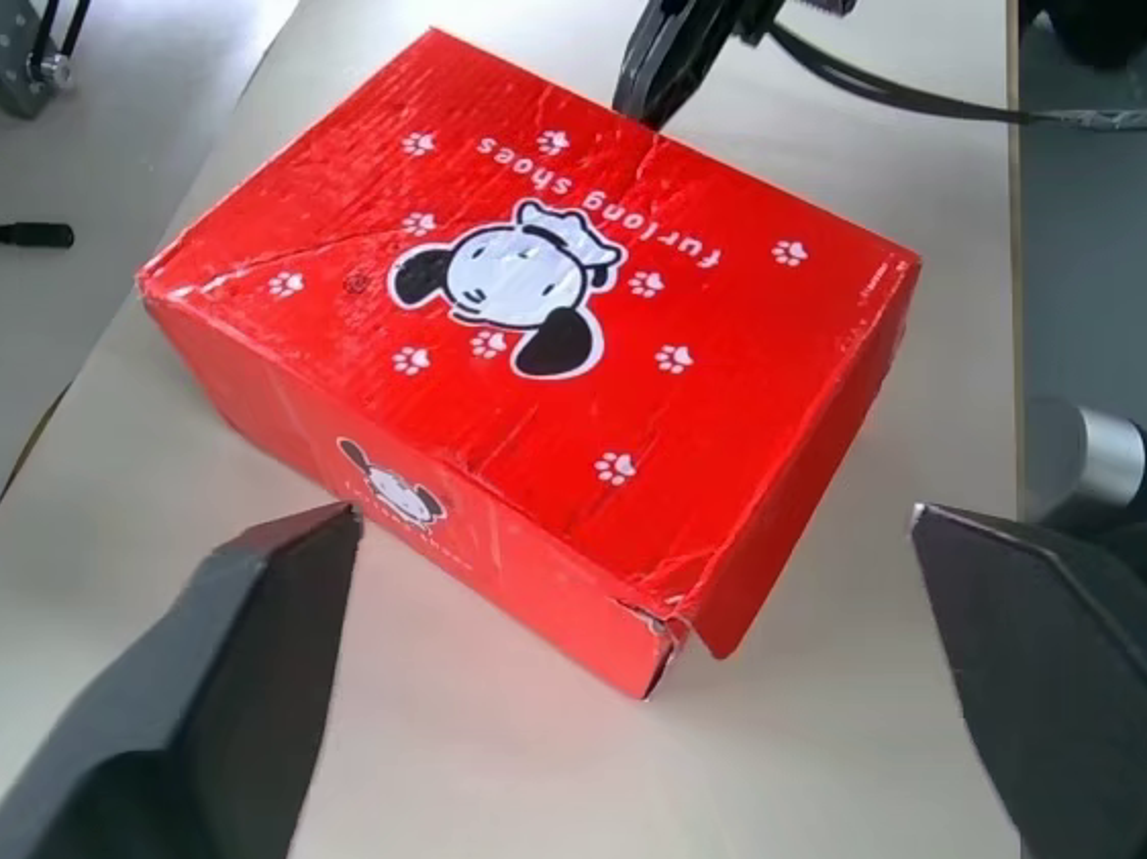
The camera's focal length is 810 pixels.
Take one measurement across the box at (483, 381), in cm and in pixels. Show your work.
Physical span ≈ 15.9 cm
Edge pixels: (398, 535), (627, 121)
Span in pixels = sqrt((627 - 398)^2 + (535 - 121)^2) = 473 px
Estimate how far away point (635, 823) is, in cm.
25.2
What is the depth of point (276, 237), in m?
0.247
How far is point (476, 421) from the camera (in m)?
0.218
